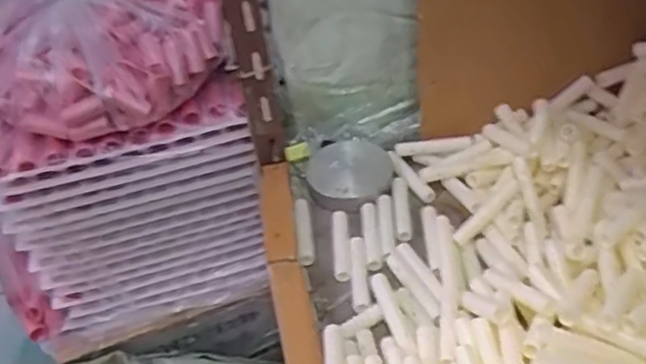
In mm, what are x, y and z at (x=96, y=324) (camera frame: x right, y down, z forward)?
(-285, 181, 858)

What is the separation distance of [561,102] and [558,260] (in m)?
0.209

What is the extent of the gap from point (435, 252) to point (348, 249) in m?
0.081

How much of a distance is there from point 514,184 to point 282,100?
10.63 inches

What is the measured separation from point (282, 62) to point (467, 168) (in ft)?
0.730

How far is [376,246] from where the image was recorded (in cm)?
60.4

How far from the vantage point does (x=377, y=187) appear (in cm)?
67.1

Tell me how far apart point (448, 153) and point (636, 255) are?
0.744 feet

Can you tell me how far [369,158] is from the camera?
69.6 cm

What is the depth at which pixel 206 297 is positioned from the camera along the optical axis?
0.871 m

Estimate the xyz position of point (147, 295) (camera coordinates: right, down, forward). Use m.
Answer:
(-0.223, 0.144, 0.860)

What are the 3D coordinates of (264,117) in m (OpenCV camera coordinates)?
(-0.059, -0.065, 0.682)

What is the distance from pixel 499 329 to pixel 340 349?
12.1 cm

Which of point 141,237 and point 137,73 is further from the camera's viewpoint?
point 141,237

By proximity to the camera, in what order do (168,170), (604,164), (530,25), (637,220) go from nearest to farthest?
1. (637,220)
2. (604,164)
3. (530,25)
4. (168,170)

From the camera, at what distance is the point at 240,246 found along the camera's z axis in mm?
852

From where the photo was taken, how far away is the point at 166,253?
2.725 feet

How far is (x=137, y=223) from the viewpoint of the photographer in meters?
0.787

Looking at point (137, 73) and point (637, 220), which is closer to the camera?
point (637, 220)

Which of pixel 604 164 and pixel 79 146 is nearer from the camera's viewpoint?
pixel 604 164

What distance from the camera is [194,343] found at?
0.909 meters

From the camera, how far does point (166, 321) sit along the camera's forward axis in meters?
0.863

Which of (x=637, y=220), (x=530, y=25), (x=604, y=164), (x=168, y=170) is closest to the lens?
(x=637, y=220)
